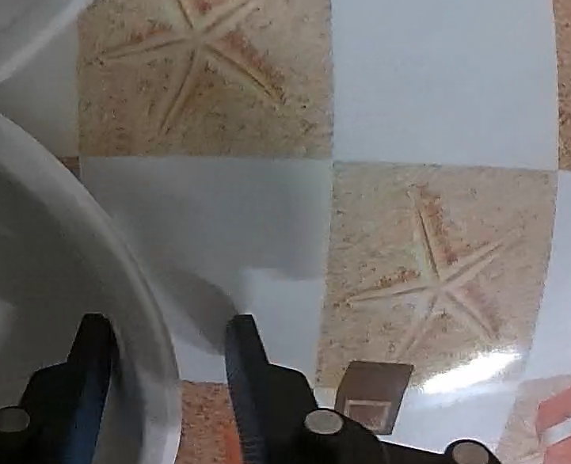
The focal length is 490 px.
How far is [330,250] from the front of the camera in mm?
180

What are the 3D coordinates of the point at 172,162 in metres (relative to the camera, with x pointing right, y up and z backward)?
(-0.040, 0.025, -0.171)

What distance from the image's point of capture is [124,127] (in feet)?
0.548

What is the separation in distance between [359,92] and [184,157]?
0.067 meters

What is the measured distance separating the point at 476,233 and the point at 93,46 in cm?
16.0

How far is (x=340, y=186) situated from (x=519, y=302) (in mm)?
92

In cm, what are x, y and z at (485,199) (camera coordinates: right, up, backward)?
(7.8, 1.1, -17.8)

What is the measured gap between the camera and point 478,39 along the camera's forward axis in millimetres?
162

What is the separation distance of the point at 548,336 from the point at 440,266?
66 mm

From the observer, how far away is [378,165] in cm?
17.4

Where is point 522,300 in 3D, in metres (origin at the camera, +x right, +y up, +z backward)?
(0.100, -0.029, -0.186)

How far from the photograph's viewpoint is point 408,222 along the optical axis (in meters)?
0.179

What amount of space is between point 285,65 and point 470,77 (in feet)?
0.227

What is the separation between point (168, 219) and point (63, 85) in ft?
0.211

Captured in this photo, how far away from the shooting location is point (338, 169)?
17.4 centimetres

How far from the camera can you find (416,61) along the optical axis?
16.5cm

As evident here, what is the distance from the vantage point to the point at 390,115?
6.68 inches

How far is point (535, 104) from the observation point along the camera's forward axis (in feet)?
0.550
